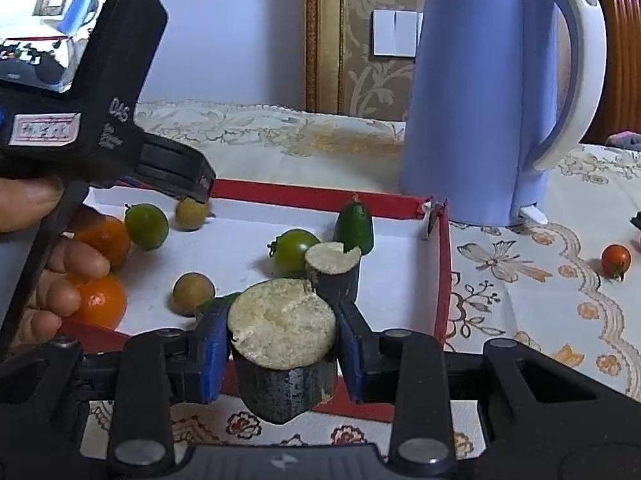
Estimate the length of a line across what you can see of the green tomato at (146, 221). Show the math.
Physical size ≈ 3.5 cm
Endpoints: (146, 203), (146, 250)
Size in the image = 250 - 203 = 47 px
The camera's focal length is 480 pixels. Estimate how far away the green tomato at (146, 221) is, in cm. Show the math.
Depth = focal length * physical size / size in the image = 480 * 3.5 / 47 = 35.7 cm
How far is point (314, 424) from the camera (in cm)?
22.1
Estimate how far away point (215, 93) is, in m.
1.038
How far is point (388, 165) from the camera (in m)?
0.522
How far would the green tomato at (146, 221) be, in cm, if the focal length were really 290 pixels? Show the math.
Depth = focal length * physical size / size in the image = 290 * 3.5 / 47 = 21.6 cm
